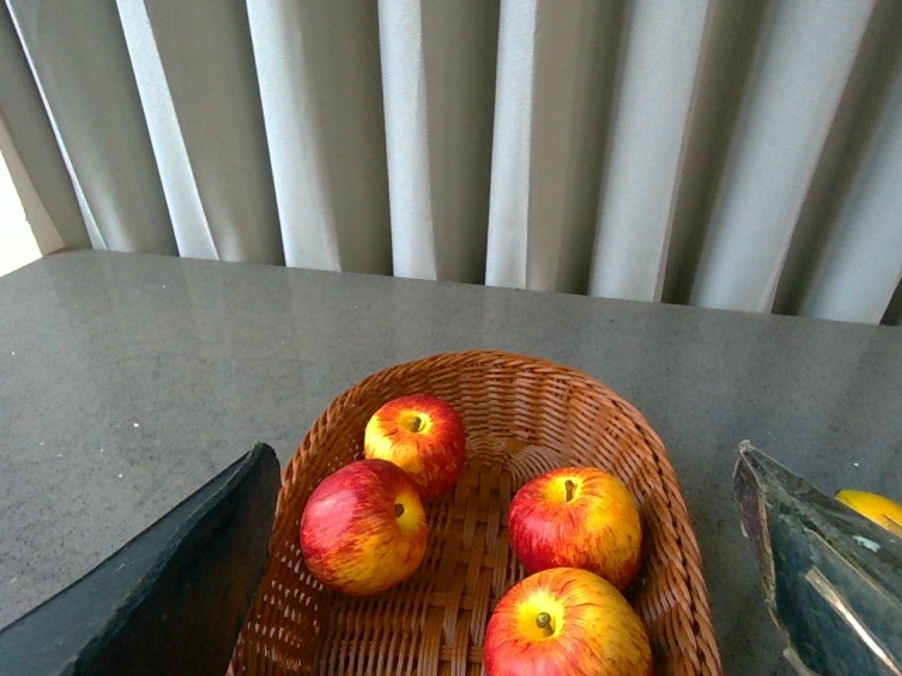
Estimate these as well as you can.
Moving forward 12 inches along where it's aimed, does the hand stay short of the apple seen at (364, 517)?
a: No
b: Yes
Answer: a
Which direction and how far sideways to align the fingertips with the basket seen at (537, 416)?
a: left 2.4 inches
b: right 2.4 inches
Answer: b
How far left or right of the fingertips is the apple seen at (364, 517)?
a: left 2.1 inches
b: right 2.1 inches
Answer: a
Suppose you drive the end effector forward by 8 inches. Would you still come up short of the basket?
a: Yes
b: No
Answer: a
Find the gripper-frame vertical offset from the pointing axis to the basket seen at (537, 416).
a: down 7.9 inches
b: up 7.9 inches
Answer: a
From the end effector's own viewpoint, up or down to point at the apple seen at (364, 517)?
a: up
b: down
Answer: b
